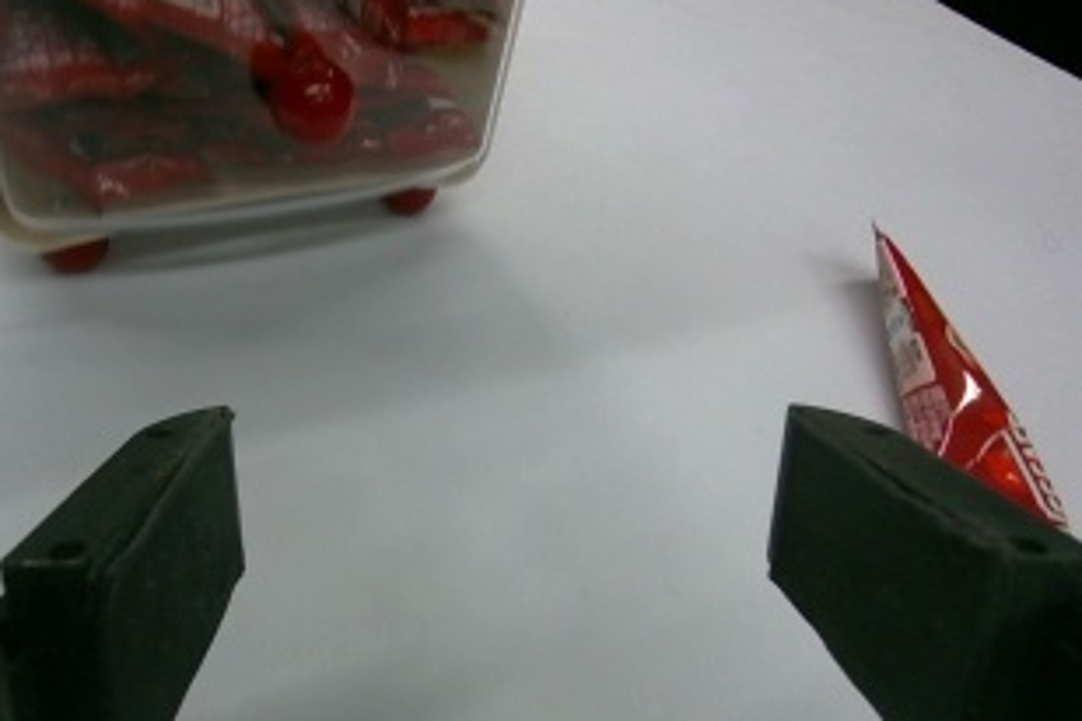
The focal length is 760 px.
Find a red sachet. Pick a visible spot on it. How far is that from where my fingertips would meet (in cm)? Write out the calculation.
Where the fingertips would meet: at (517, 439), depth ~ 11.2 cm
Red sachet: at (964, 428), depth ~ 18.1 cm
Forward = object depth - fingertip depth = 18.1 - 11.2 = 6.9 cm
Right of the fingertips ~ 11.4 cm
Down from the fingertips ~ 0.2 cm
Distance = sqrt(forward**2 + right**2 + down**2) = sqrt(6.9**2 + 11.4**2 + 0.2**2) = 13.3 cm
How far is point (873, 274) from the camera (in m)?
0.245
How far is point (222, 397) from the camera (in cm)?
16.7
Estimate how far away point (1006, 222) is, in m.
0.286
